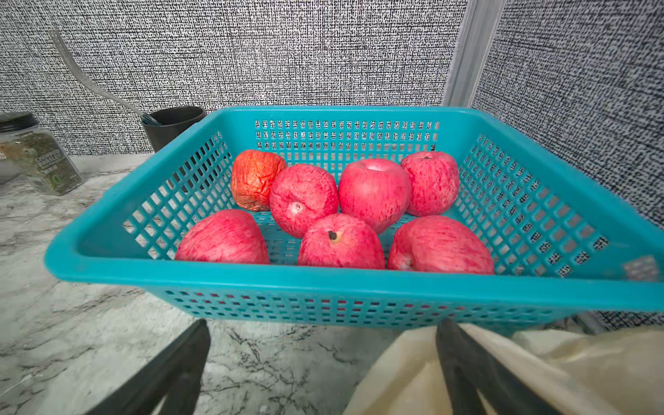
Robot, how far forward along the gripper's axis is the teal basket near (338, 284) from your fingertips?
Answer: 2.1 cm
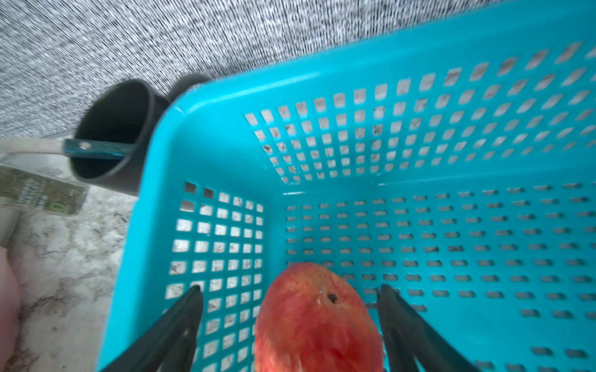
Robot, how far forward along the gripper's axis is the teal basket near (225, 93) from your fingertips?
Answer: 5.8 cm
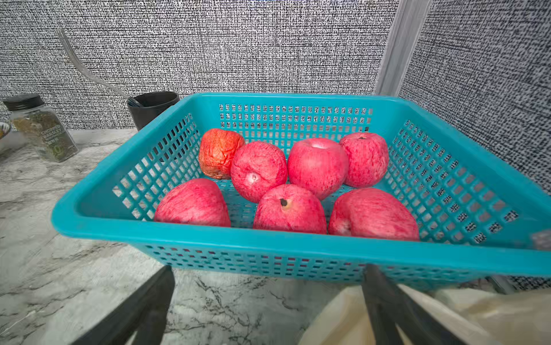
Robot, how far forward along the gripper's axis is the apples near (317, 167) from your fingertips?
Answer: 14.5 cm
